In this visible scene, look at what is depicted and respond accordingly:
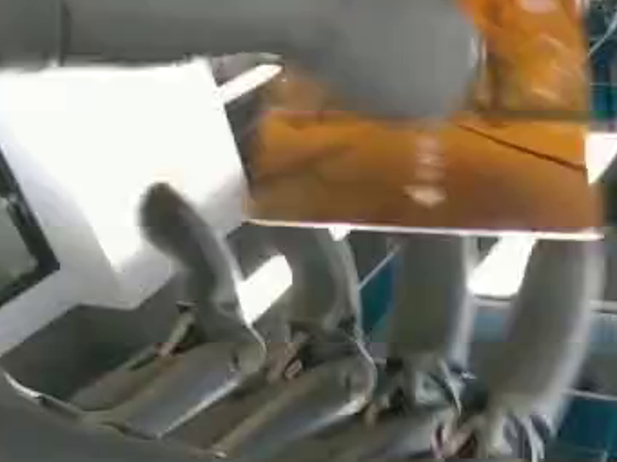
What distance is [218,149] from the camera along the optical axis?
152.27 inches

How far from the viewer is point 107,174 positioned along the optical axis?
3.460 meters

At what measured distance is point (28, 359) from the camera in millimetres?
3532

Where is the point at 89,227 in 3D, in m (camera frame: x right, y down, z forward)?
(-0.869, -0.006, 3.444)

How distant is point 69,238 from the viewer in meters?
3.612

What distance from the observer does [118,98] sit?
3.466m

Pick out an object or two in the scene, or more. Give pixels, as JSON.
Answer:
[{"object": "card", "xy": [458, 129]}]

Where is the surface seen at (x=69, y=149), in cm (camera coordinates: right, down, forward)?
(-90.7, -31.1, 333.2)

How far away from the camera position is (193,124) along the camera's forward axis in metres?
3.751

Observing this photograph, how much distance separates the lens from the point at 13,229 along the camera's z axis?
3.786 m

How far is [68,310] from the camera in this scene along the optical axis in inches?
147.54
